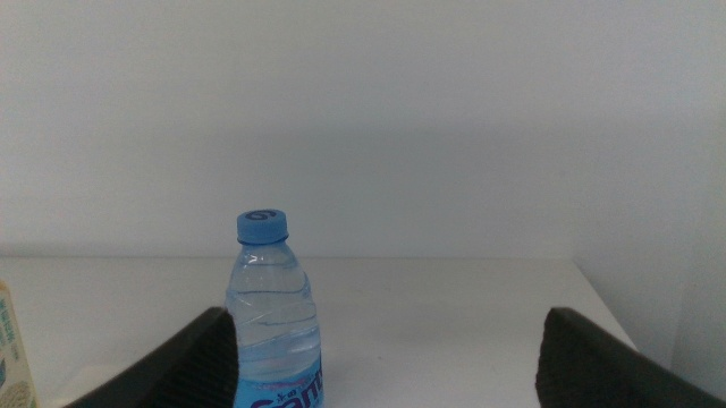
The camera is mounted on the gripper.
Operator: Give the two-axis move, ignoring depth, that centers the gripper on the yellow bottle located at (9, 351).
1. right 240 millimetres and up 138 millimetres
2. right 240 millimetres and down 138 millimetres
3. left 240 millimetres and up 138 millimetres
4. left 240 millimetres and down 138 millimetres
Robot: 4
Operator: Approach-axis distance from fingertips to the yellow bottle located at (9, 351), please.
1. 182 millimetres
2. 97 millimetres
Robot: 1
